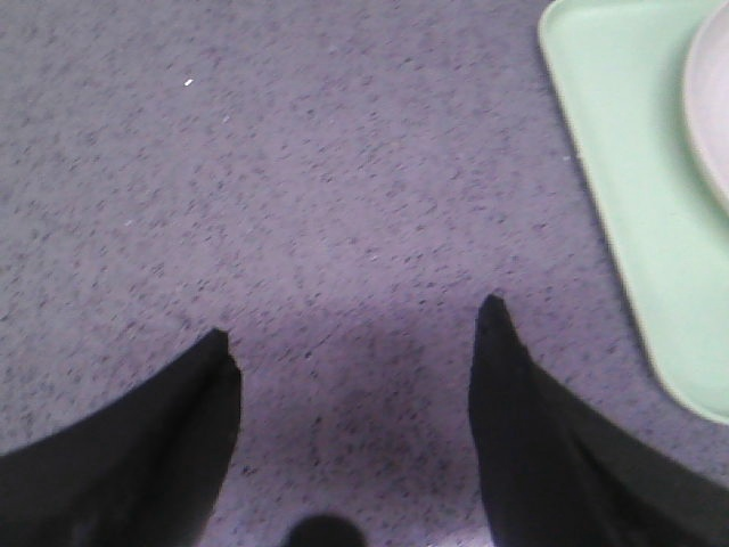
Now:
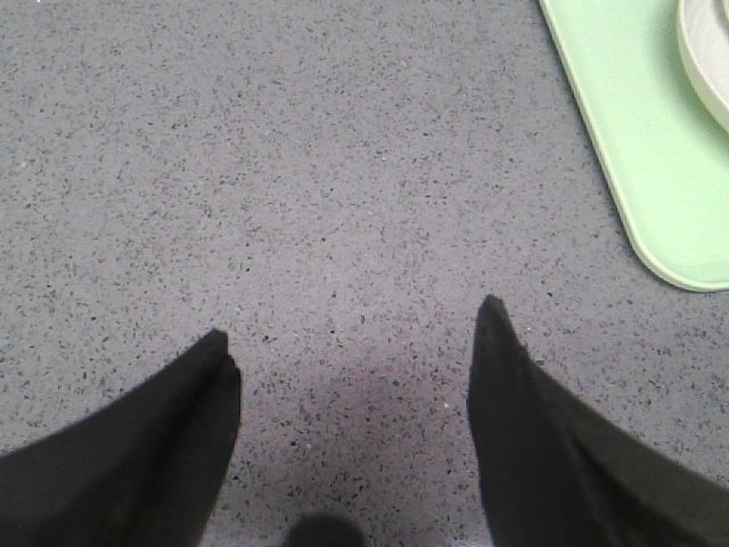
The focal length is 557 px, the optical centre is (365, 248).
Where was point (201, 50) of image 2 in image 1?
[182, 133]
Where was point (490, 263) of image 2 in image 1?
hidden
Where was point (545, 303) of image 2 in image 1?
hidden
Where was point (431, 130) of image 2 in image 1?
[426, 224]
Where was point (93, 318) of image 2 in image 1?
hidden
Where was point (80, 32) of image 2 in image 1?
[58, 115]
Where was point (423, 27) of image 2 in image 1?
[421, 98]
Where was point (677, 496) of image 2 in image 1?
on the gripper
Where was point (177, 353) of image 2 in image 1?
hidden
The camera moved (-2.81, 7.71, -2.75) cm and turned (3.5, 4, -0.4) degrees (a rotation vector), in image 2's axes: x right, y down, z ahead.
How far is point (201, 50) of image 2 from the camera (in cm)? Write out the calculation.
In image 1: (182, 133)
Lens distortion: small
With the camera's turn undone = (182, 133) rotated by (-3.5, -4, 0.4) degrees = (141, 164)
Shift in y = 164 - 50 = 114 px
Pixels from centre = 164 - 248 = -84 px
Depth = (focal length · move down - pixels from centre · move ahead) / shift = (557 · 7.71 - (-84) · (-2.75)) / 114 = (4294.47 - 231) / 114 = 4063.47 / 114 = 35.6 cm
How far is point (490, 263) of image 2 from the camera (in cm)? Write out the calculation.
In image 1: hidden, so can't triangulate
Estimated depth ≈ 30.2 cm
